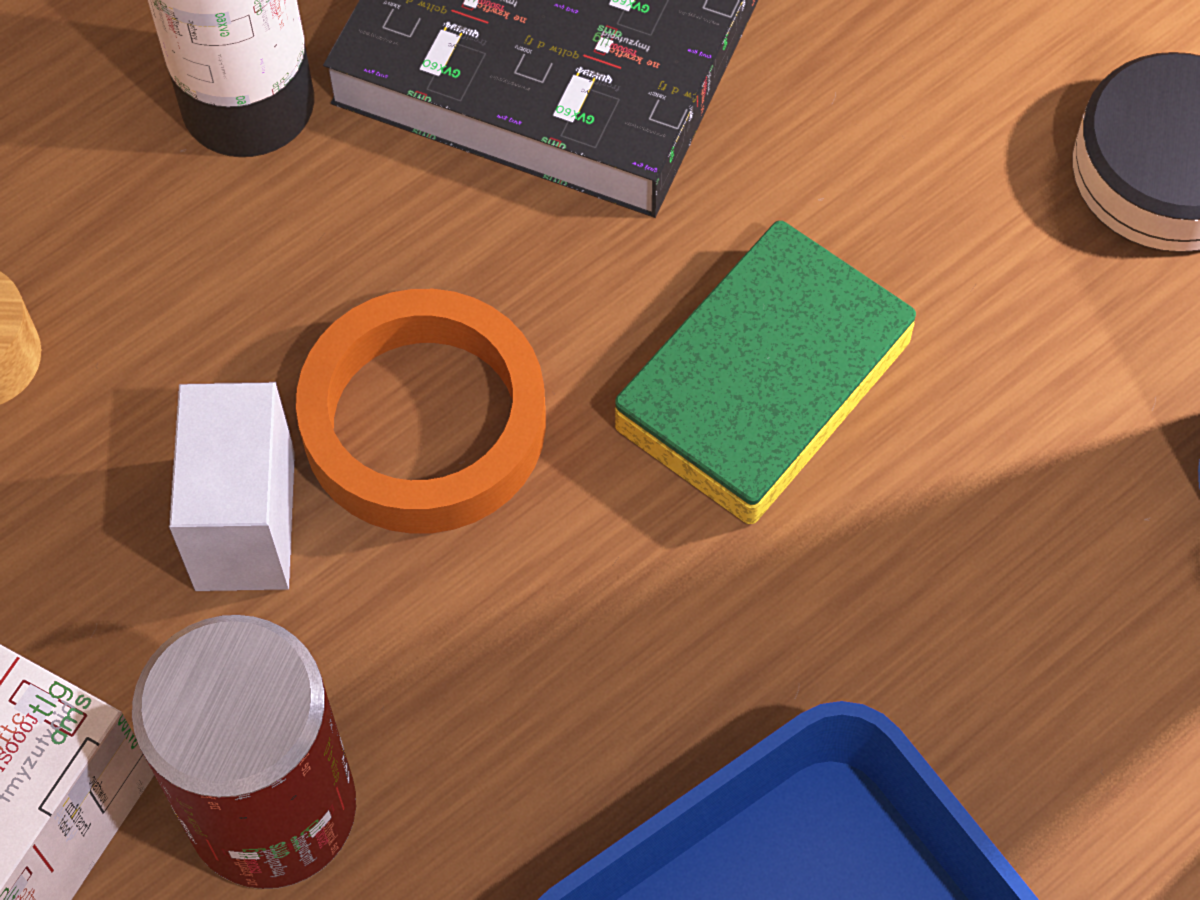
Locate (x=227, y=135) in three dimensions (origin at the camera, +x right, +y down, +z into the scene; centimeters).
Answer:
(-16.2, -13.7, 105.1)

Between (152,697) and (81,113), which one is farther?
(81,113)

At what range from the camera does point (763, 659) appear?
3.151 ft

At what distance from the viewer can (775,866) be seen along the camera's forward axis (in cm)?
92.0

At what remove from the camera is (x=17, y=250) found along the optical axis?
3.431ft

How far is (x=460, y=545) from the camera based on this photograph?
0.98m

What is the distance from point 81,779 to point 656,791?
0.22 m

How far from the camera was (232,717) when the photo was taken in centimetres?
82.2

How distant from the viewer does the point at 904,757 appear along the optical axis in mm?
884

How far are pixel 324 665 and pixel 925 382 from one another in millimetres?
277

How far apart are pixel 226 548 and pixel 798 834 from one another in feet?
0.81

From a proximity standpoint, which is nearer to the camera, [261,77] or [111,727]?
[111,727]

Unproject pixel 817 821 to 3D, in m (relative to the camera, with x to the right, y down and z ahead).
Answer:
(0.084, 0.143, 0.928)

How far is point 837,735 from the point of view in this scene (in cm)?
91.1

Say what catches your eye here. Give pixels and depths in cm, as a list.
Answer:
- sponge (764, 371): 98.8 cm

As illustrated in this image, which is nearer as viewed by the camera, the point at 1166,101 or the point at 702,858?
the point at 702,858

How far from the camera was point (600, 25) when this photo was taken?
3.474ft

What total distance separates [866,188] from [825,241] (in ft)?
0.11
